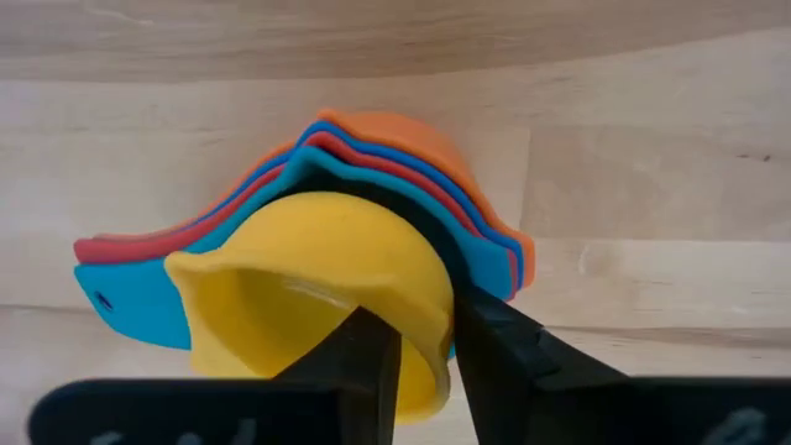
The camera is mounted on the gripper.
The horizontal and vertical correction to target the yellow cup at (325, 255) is 2.5 cm to the left and 1.9 cm up.
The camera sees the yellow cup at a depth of 8.6 cm.
